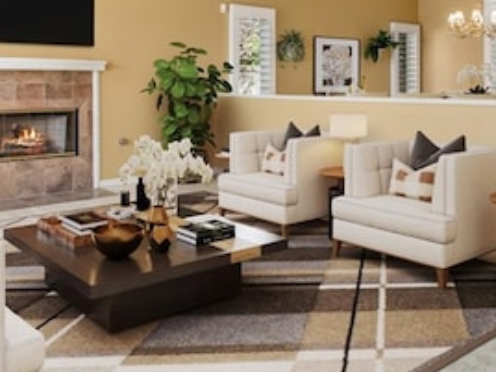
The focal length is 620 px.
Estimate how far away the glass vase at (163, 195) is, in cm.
364.3
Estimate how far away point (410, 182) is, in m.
4.162
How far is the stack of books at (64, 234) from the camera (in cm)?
356.2
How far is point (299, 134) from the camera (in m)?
5.629
